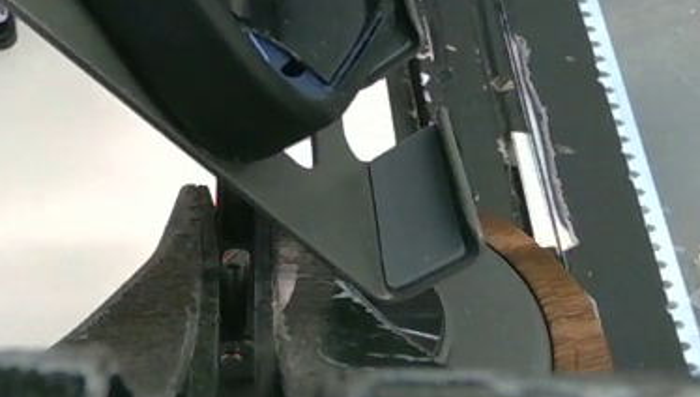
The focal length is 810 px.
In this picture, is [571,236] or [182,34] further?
[571,236]

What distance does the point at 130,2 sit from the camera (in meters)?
0.077

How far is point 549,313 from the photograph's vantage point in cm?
17.1

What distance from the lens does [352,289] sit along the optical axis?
4.06 inches

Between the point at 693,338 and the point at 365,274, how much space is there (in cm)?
40.3

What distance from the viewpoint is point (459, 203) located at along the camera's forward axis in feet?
0.357

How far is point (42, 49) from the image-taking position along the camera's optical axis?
445 mm

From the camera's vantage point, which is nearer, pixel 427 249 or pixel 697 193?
pixel 427 249

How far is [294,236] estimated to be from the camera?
0.097 metres

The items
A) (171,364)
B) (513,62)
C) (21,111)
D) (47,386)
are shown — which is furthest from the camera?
(513,62)

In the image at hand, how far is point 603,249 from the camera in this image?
0.469 metres

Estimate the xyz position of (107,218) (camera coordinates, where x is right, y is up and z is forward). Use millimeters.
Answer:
(-129, -11, 420)

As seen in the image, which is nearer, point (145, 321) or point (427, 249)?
point (145, 321)

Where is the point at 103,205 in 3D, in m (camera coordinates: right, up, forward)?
(-0.131, -0.004, 0.422)

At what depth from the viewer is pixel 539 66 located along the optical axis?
0.504 m

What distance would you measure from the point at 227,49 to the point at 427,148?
4.4 cm

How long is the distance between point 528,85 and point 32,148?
290 millimetres

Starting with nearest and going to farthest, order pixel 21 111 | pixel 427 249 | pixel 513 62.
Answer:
pixel 427 249 → pixel 21 111 → pixel 513 62

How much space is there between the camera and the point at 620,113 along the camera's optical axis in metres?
0.504

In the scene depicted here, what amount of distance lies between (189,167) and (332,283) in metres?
0.351

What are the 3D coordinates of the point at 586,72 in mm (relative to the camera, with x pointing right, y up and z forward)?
(143, 78, 508)

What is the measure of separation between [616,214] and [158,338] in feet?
1.411

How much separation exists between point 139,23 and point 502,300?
11.2cm
